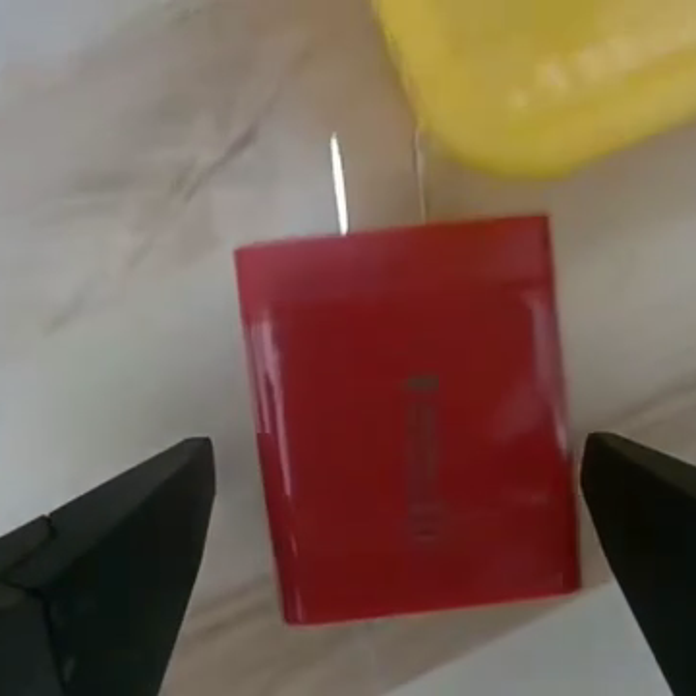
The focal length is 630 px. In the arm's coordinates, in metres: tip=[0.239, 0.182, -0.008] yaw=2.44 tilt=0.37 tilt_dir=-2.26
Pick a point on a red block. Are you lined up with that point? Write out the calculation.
Red block: at (405, 416)
Spot straight below the gripper: (408, 462)
Offset right in the picture ~ -0.002 m
Offset up in the picture ~ 0.010 m
Picture right, in the arm's axes = (cos(yaw), sin(yaw)) = (cos(2.44), sin(2.44)) = (-0.764, 0.645)
Picture up, in the arm's axes = (-sin(yaw), cos(yaw)) = (-0.645, -0.764)
Move = offset right * picture right + offset up * picture up = -0.002 * (-0.764, 0.645) + 0.010 * (-0.645, -0.764) = (-0.005, -0.009) m
Target = tip + move = (0.239, 0.182) + (-0.005, -0.009) = (0.234, 0.173) m
Length of the move = sqrt((-0.005)**2 + (-0.009)**2) = 0.010 m
Lined up (within 0.02 m)? 0.010 < 0.02, so yes
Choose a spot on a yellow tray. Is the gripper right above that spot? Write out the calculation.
Yellow tray: at (635, 70)
Spot straight below the gripper: (408, 462)
Offset right in the picture ~ 0.019 m
Offset up in the picture ~ 0.045 m
Picture right, in the arm's axes = (cos(yaw), sin(yaw)) = (cos(2.44), sin(2.44)) = (-0.764, 0.645)
Picture up, in the arm's axes = (-sin(yaw), cos(yaw)) = (-0.645, -0.764)
Move = offset right * picture right + offset up * picture up = 0.019 * (-0.764, 0.645) + 0.045 * (-0.645, -0.764) = (-0.044, -0.022) m
Target = tip + move = (0.239, 0.182) + (-0.044, -0.022) = (0.195, 0.160) m
Length of the move = sqrt((-0.044)**2 + (-0.022)**2) = 0.049 m
Lined up (within 0.02 m)? 0.049 >= 0.02, so no
